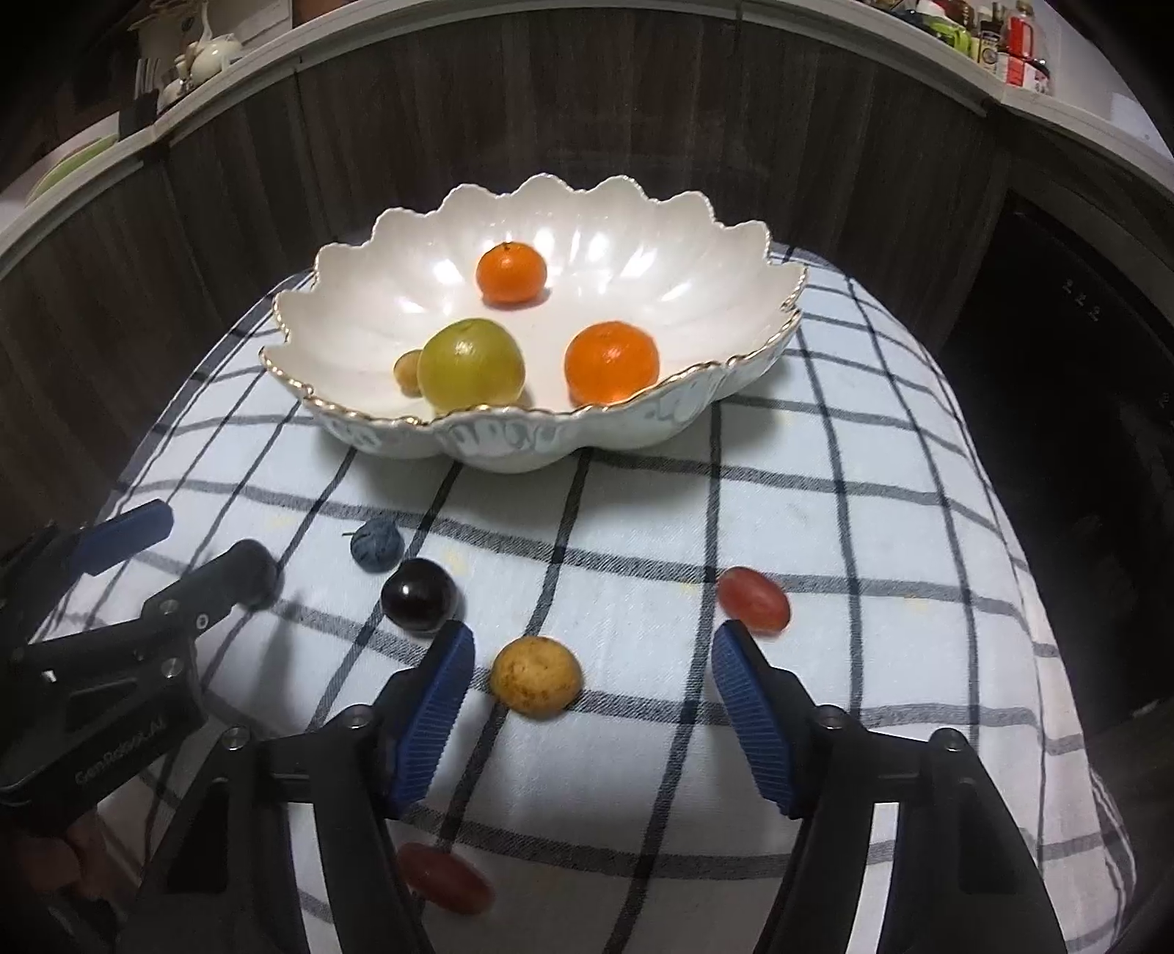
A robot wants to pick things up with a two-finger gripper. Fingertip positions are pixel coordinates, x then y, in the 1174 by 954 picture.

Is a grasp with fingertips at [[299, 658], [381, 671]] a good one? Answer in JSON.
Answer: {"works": false, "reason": "misses"}

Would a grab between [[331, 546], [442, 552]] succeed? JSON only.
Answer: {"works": true}

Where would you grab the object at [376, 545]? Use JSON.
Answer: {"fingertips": [[340, 584], [421, 520]]}

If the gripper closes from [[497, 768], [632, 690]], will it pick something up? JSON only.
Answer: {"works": false, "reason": "slips"}

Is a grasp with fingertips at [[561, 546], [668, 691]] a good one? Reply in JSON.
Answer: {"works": false, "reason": "misses"}

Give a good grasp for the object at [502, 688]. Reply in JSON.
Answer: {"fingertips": [[471, 716], [605, 647]]}

